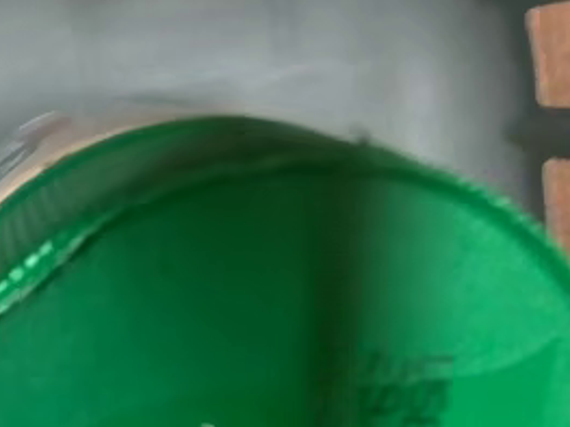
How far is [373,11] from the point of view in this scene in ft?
0.492

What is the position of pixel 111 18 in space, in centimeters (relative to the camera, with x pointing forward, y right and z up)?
(12.9, -3.3, 3.7)

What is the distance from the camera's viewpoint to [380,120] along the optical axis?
0.157m

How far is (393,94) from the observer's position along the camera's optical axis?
15.7 cm

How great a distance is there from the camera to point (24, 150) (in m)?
0.126

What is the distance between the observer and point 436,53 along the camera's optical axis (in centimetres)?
15.7

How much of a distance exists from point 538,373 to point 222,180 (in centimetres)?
3.1

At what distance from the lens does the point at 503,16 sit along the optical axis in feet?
0.497

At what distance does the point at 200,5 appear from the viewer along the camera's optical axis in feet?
0.445

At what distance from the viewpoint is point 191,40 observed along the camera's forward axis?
0.137m

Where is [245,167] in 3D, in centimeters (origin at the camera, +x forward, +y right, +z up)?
(4.9, -0.3, 0.3)

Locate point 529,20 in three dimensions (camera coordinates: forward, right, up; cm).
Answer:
(15.0, 4.9, 3.9)

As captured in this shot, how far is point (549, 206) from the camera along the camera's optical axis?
0.164 meters
